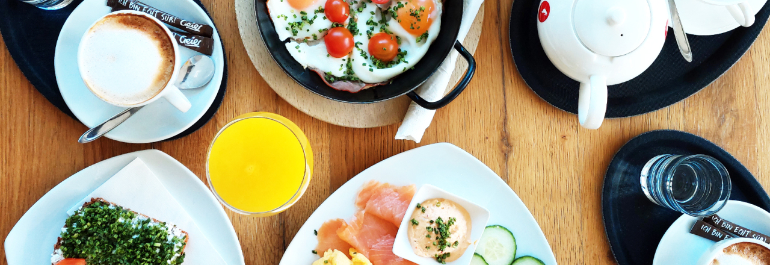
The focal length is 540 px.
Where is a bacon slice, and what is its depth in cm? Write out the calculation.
Location: (347, 83)
Edge pixels: (310, 69), (389, 82)
Size in pixels = √((389 - 310)² + (82 - 69)²) = 80 px
Physical size ≈ 6.8 cm
Distance from the camera = focal length · physical size / size in pixels = 540 · 6.8 / 80 = 45.9 cm
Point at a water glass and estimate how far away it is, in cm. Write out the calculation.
Location: (687, 183)
Edge pixels: (640, 176), (729, 190)
Size in pixels = √((729 - 640)² + (190 - 176)²) = 90 px
Physical size ≈ 8.2 cm
Distance from the camera = focal length · physical size / size in pixels = 540 · 8.2 / 90 = 49.2 cm
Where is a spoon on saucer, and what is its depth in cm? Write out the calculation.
Location: (184, 81)
Edge pixels: (77, 141), (213, 61)
Size in pixels = √((213 - 77)² + (141 - 61)²) = 158 px
Physical size ≈ 13.3 cm
Distance from the camera = focal length · physical size / size in pixels = 540 · 13.3 / 158 = 45.5 cm
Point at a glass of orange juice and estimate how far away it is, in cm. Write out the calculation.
Location: (258, 164)
Edge pixels: (209, 183), (310, 145)
Size in pixels = √((310 - 209)² + (183 - 145)²) = 108 px
Physical size ≈ 8.8 cm
Distance from the camera = focal length · physical size / size in pixels = 540 · 8.8 / 108 = 44.0 cm
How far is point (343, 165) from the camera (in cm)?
49.9
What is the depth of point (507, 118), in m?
0.507
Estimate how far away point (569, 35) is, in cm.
42.3
